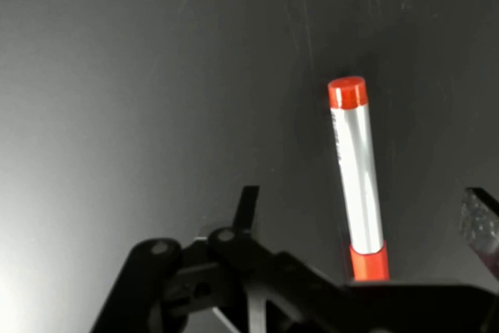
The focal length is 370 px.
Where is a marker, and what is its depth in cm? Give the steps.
Location: (358, 176)
Opposite edges: (341, 181), (376, 177)
Size in pixels = √((376 − 341)² + (181 − 177)²) = 35 px
True size ≈ 1.7 cm
Distance = focal length × true size / size in pixels = 370 × 1.7 / 35 = 18.0 cm
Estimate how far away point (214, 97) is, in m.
0.166
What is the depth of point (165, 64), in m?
0.157
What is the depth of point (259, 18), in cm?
15.4
